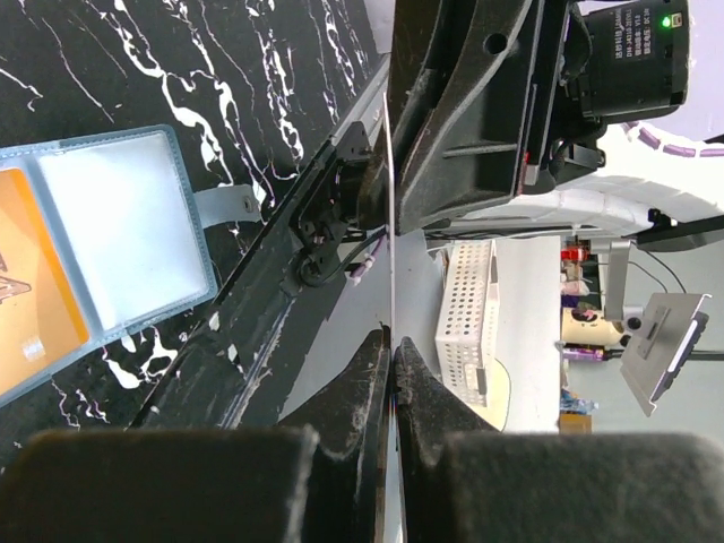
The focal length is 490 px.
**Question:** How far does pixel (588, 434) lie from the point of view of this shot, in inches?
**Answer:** 1.3

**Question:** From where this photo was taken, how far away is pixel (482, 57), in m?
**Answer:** 0.172

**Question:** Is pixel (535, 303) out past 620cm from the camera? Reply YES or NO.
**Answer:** NO

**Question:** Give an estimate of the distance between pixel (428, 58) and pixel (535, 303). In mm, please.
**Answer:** 2489

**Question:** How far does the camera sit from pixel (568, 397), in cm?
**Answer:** 266.8

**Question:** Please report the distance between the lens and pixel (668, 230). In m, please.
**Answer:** 0.462

